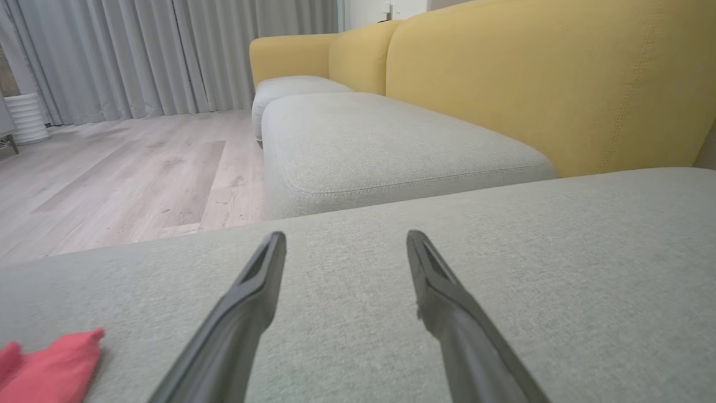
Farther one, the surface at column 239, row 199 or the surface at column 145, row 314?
the surface at column 239, row 199
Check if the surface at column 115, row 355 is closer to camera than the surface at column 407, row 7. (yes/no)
yes
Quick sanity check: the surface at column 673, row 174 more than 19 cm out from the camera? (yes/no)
yes
